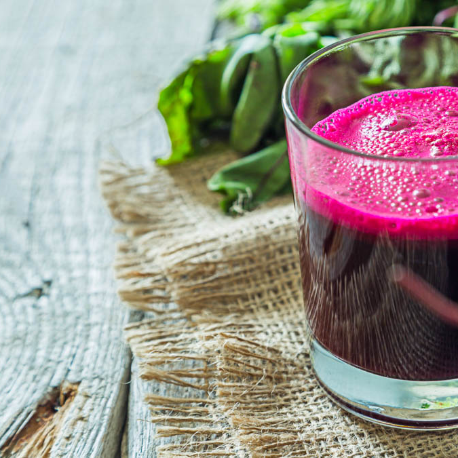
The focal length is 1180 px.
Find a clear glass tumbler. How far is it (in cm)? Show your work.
Location: (426, 235)
Opposite edges: (397, 425), (436, 30)
Size in the image = √((436 - 397)² + (425 - 30)²) = 397 px
Real size ≈ 11.5 cm
Distance from the camera = focal length × real size / size in the image = 1180 × 11.5 / 397 = 34.2 cm
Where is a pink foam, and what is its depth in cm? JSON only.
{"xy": [428, 182], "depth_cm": 31.8}
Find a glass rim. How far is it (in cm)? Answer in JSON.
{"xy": [406, 31], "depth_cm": 36.5}
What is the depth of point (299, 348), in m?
0.40
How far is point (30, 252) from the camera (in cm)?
45.2
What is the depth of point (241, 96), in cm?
49.4
